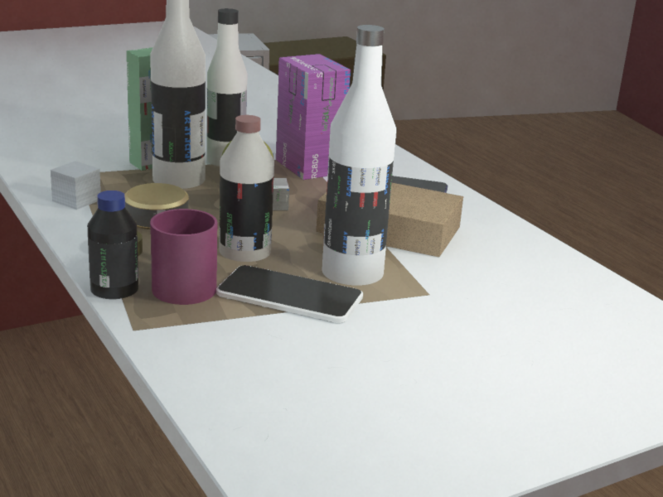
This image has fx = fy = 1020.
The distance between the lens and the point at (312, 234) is 1.34 meters.
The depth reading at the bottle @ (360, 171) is 1.16 meters.
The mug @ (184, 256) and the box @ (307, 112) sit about 0.43 meters from each other.
